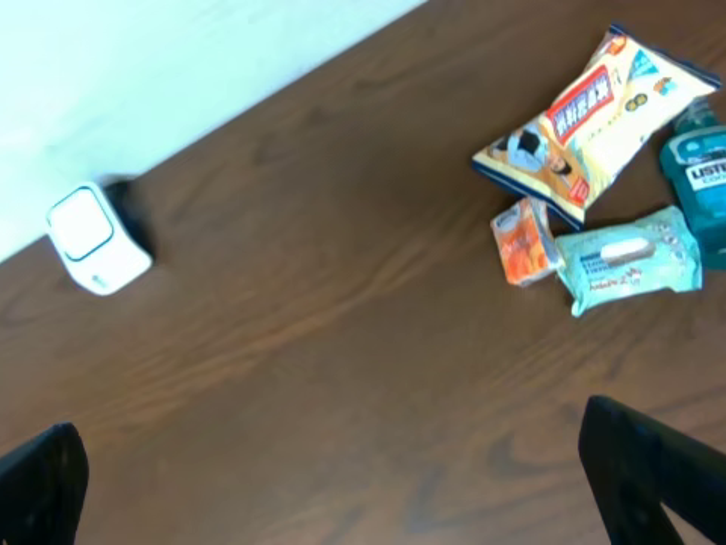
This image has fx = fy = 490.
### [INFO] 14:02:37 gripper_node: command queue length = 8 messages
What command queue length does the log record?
The log records a command queue length of 8 messages.

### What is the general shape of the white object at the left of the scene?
Boxy with rounded corners.

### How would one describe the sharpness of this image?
Somewhat soft and blurry.

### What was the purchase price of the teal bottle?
The photo cannot show that.

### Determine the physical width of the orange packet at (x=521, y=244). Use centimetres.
5.2 centimetres

